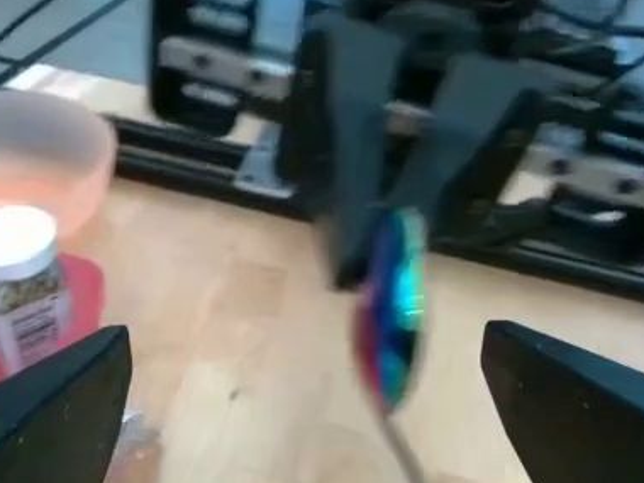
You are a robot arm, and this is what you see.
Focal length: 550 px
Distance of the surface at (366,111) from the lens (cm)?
It's roughly 14.6 cm from the lens.
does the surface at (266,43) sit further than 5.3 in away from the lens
Yes.
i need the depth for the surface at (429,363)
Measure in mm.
The depth is 392 mm.
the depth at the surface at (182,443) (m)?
Roughly 0.308 m.
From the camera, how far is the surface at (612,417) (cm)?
Looks like 7.9 cm.
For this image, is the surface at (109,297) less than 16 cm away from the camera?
No.
